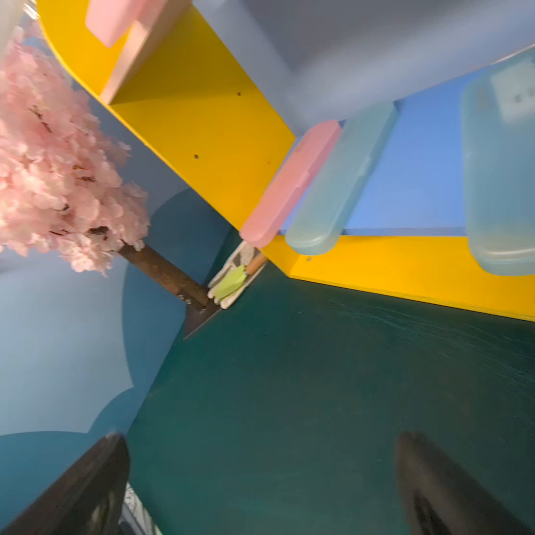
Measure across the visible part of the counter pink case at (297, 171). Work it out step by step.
True size ≈ 21.7 cm
Endpoints: (249, 243), (332, 121)
Apparent size = sqrt((332 - 249)^2 + (243 - 121)^2) = 148 px
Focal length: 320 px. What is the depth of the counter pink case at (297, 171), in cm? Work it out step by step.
Depth = focal length * true size / apparent size = 320 * 21.7 / 148 = 46.9 cm
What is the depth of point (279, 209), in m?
0.459
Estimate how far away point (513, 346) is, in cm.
32.0
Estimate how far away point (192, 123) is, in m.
0.488
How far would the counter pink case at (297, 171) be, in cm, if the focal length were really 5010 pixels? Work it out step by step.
Depth = focal length * true size / apparent size = 5010 * 21.7 / 148 = 734.6 cm
